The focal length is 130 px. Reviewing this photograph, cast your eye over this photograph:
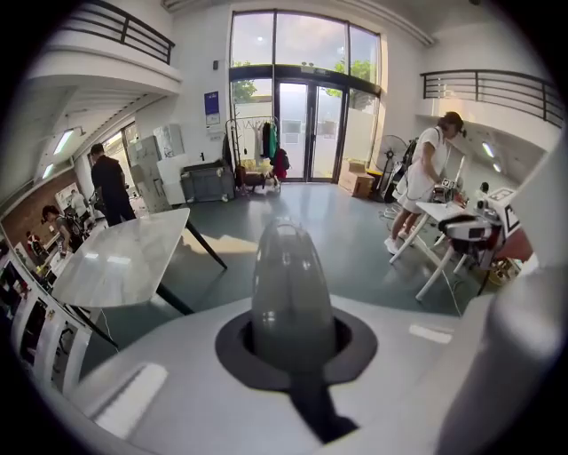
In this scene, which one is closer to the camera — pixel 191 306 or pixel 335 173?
pixel 191 306

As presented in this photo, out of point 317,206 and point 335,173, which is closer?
point 317,206

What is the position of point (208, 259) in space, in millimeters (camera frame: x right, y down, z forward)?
(-855, 365, 1340)

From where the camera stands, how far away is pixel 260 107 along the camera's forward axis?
87.59 inches

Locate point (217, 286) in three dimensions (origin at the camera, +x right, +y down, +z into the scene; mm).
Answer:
(-614, 550, 1082)

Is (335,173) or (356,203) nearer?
(356,203)

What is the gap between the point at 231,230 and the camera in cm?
175.1

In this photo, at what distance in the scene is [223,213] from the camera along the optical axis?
2.13m

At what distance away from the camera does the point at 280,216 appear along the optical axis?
2.05 m

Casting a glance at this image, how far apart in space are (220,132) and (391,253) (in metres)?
3.53

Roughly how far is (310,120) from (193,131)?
2.50 m

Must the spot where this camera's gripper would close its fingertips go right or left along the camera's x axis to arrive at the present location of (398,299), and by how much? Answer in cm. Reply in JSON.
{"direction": "right", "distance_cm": 101.8}

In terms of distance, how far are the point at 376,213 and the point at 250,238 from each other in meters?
2.19

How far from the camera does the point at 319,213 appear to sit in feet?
6.95

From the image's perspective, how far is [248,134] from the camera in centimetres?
235.8

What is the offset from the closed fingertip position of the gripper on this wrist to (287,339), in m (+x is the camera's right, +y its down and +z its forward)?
(-0.007, 0.017, -0.042)

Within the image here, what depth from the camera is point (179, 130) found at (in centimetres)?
201.2

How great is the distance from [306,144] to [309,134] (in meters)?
0.23

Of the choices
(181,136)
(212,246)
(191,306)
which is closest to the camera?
(191,306)

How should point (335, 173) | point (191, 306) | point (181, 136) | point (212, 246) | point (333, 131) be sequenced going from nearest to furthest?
1. point (191, 306)
2. point (212, 246)
3. point (181, 136)
4. point (333, 131)
5. point (335, 173)

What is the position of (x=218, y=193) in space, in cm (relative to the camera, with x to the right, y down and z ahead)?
(-133.7, -66.0, 248.5)

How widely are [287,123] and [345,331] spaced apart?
3.37 meters

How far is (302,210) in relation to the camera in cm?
220.8

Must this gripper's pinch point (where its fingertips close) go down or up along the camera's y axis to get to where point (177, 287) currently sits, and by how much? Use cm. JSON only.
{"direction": "down", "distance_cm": 54.3}

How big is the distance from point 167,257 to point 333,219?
1.97 meters

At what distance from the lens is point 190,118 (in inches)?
76.16

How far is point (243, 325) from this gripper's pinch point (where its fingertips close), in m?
0.05
